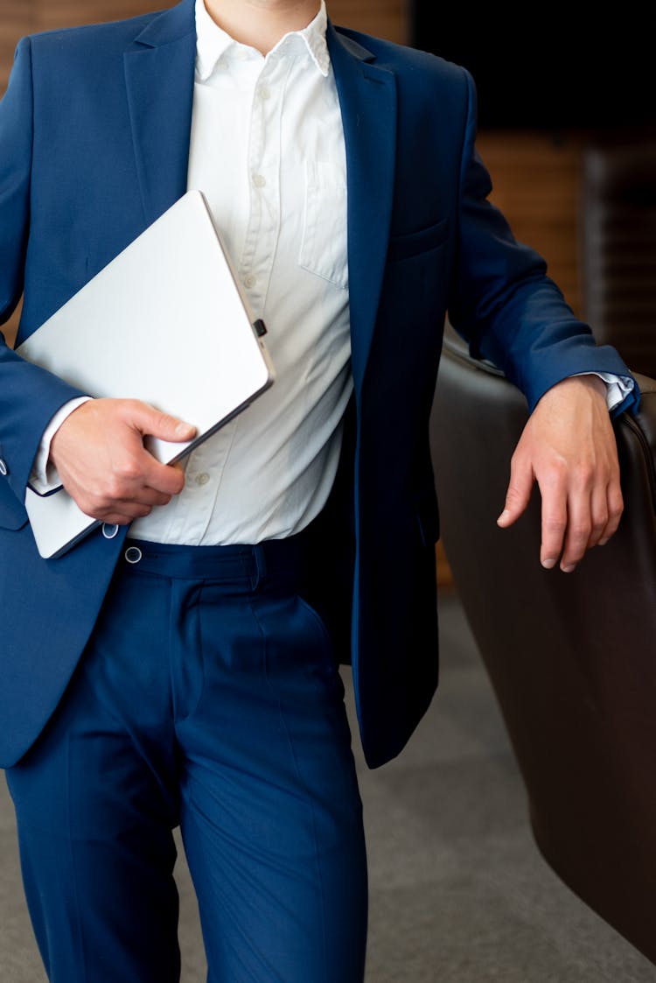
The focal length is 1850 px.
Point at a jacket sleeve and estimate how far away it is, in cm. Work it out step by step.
Pixel: (513, 294)
Endpoints: (466, 73), (614, 412)
Apparent size = sqrt((614 - 466)**2 + (412 - 73)**2) = 370 px
Physical size ~ 40.0 cm
Depth = focal length * physical size / apparent size = 1850 * 40.0 / 370 = 200.0 cm
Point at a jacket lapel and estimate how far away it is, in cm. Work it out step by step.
Pixel: (366, 180)
Endpoints: (354, 41), (360, 386)
Apparent size = sqrt((360 - 354)**2 + (386 - 41)**2) = 345 px
Physical size ~ 34.6 cm
Depth = focal length * physical size / apparent size = 1850 * 34.6 / 345 = 185.5 cm
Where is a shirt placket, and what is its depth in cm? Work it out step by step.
Pixel: (264, 181)
Endpoints: (256, 317), (272, 55)
Apparent size = sqrt((272 - 256)**2 + (317 - 55)**2) = 262 px
Physical size ~ 25.9 cm
Depth = focal length * physical size / apparent size = 1850 * 25.9 / 262 = 182.9 cm
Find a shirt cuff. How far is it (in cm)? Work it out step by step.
Pixel: (41, 460)
Endpoints: (37, 493), (71, 399)
Apparent size = sqrt((71 - 37)**2 + (493 - 399)**2) = 100 px
Physical size ~ 9.5 cm
Depth = focal length * physical size / apparent size = 1850 * 9.5 / 100 = 175.8 cm
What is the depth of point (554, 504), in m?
1.82
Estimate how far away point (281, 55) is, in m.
1.84
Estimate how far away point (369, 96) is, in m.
1.90
